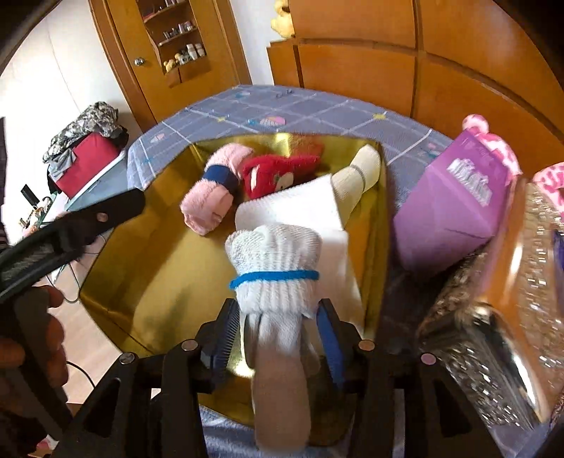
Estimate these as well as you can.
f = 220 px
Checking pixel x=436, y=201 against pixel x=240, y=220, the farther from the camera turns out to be pixel x=240, y=220.
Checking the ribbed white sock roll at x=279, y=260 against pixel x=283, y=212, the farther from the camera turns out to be pixel x=283, y=212.
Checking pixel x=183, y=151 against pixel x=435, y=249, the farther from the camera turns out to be pixel x=183, y=151.
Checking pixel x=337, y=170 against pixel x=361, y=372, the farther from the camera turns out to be pixel x=337, y=170.
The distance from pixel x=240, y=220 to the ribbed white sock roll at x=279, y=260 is 0.119m.
